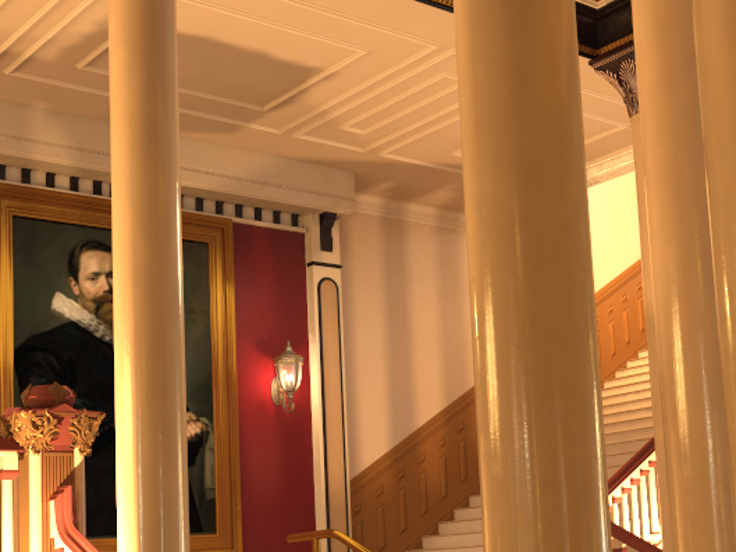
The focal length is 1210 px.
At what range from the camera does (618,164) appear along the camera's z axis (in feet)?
42.8

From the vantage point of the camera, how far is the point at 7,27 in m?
9.50

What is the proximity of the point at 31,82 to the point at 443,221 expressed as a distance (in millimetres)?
5645

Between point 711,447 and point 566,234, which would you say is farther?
point 711,447

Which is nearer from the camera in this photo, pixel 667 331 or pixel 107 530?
pixel 667 331

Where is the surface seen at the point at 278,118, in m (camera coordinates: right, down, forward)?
(-0.83, -1.44, 11.55)

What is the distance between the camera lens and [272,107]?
11.2 m

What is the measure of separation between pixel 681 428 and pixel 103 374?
27.1ft

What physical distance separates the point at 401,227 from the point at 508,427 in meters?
11.1

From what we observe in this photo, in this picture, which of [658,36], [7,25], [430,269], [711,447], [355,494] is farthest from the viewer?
[430,269]

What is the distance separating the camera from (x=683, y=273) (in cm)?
379

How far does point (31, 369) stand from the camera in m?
10.8

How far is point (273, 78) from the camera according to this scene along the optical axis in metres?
10.6

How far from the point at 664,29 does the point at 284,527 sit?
893 cm

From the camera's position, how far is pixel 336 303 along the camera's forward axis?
13.0m

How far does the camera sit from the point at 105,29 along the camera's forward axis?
9.61 meters

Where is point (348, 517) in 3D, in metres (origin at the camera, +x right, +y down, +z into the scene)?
(-0.17, 2.53, 12.47)

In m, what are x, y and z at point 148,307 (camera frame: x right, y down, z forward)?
(-1.08, 0.17, 6.11)

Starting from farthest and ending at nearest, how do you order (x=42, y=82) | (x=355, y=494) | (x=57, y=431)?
(x=355, y=494)
(x=42, y=82)
(x=57, y=431)

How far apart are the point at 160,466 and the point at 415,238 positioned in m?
8.67

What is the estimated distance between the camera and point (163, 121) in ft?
20.9

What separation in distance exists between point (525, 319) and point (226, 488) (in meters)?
8.91

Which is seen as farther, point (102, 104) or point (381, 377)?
point (381, 377)
